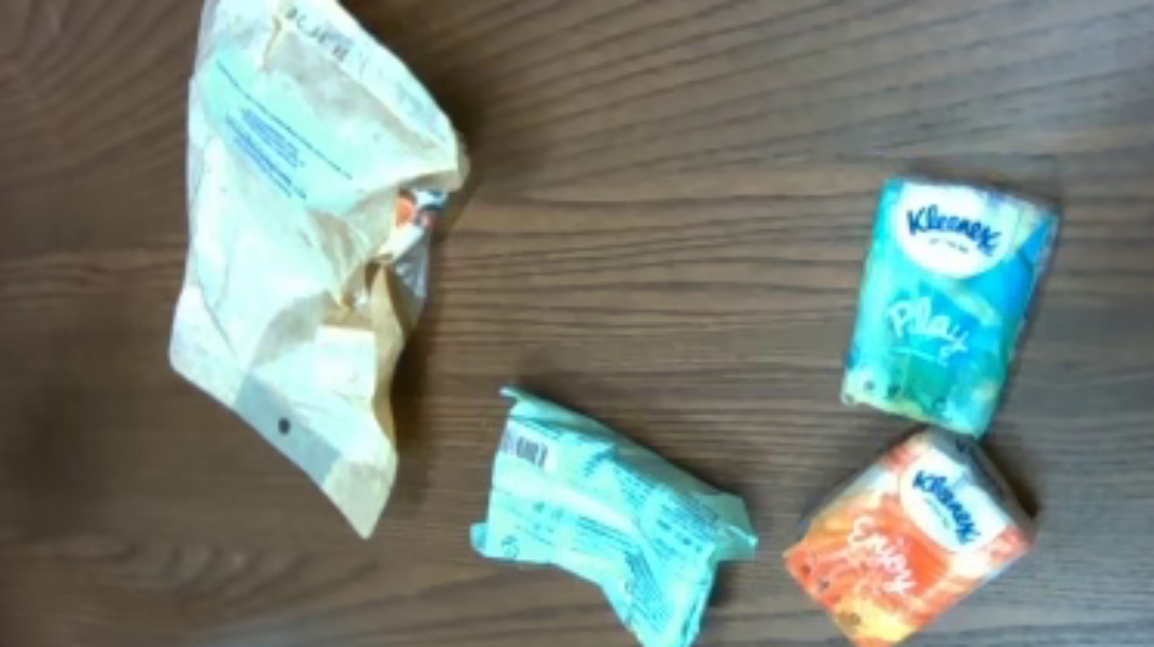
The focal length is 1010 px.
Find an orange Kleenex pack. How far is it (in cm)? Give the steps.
Position in the image: (914, 540)
Opposite edges: (819, 605), (998, 472)
Apparent span = sqrt((998 - 819)^2 + (605 - 472)^2) = 223 px
Physical span ≈ 7.9 cm
Distance = focal length * physical span / apparent span = 1010 * 7.9 / 223 = 35.8 cm
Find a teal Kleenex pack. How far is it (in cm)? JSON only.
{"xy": [951, 304], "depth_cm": 30.9}
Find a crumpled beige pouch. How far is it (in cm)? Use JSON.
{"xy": [307, 224], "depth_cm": 36.7}
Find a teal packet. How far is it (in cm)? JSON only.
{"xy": [617, 524], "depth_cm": 39.0}
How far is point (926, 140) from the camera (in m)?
0.32
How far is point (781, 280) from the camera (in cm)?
35.7
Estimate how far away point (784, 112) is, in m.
0.34
